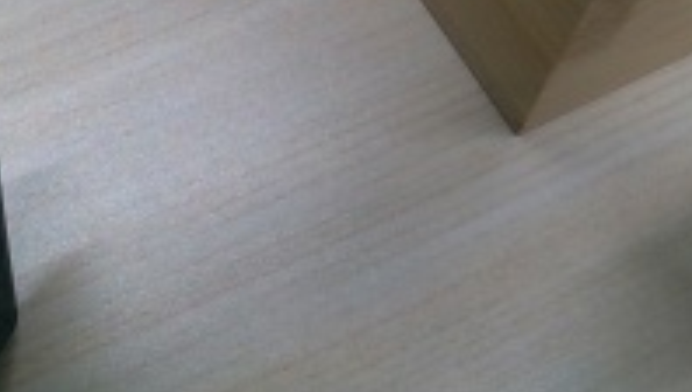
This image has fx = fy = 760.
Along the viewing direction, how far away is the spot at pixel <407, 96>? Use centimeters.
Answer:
11.0 centimeters.
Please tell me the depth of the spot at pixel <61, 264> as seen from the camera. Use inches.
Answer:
3.9 inches.
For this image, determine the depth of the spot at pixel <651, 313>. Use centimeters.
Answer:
9.8 centimeters.
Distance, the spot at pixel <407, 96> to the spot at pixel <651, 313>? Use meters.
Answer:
0.043 meters.
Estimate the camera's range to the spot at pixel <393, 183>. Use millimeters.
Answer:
104 millimeters.
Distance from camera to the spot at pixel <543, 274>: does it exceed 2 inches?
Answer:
Yep.
